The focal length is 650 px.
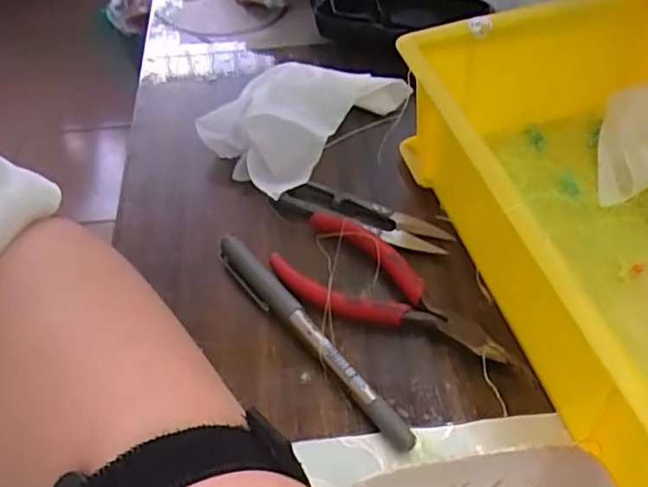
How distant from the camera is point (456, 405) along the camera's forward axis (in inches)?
10.86

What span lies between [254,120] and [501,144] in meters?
0.137

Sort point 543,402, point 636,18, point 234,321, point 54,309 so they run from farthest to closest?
point 636,18, point 234,321, point 543,402, point 54,309

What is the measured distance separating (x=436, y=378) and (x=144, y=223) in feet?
0.628

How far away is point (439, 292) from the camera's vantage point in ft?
1.028

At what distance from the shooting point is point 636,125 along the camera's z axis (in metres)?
0.353

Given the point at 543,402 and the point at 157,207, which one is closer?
the point at 543,402

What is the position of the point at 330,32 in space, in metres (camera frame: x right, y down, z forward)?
(0.005, -0.148, 0.455)

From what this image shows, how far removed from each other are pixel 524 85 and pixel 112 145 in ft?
4.615

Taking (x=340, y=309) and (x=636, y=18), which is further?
(x=636, y=18)

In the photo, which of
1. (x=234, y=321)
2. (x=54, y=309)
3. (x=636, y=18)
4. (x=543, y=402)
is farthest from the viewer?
(x=636, y=18)

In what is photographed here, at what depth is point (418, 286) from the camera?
0.999ft

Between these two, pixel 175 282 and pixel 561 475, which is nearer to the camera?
pixel 561 475

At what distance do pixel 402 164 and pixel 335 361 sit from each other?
14.4 cm

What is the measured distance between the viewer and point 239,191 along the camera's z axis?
0.372 m

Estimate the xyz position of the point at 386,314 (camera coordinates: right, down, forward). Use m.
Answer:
(0.029, 0.033, 0.298)

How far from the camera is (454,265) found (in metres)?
0.325

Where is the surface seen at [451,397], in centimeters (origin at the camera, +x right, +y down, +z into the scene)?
(5.5, 6.6, 27.8)

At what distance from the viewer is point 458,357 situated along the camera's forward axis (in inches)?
11.44

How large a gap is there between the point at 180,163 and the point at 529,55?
8.19 inches

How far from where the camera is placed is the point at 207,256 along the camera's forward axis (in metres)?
0.338

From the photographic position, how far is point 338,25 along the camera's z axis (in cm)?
44.7

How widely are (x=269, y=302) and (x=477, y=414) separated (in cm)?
10.6
